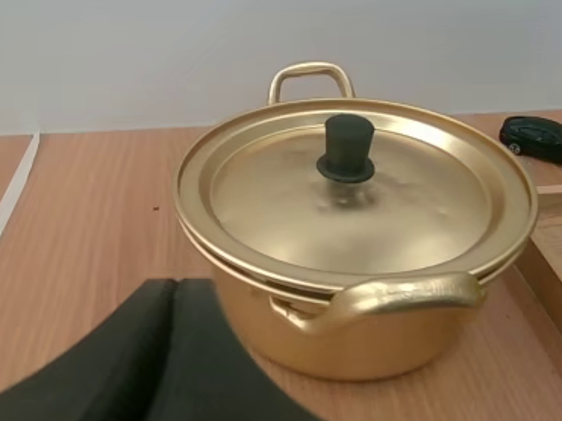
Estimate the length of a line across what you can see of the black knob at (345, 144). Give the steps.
True size ≈ 3.3 cm
Endpoints: (344, 184), (347, 114)
Size in the image = √((347 − 344)² + (184 − 114)²) = 70 px
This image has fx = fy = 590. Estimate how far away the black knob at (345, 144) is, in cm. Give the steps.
Distance = focal length × true size / size in the image = 590 × 3.3 / 70 = 27.8 cm
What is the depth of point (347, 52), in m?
0.477
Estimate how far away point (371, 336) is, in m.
0.239
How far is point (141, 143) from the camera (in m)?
0.483
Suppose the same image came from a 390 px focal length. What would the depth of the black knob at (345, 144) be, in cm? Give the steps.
Distance = focal length × true size / size in the image = 390 × 3.3 / 70 = 18.4 cm
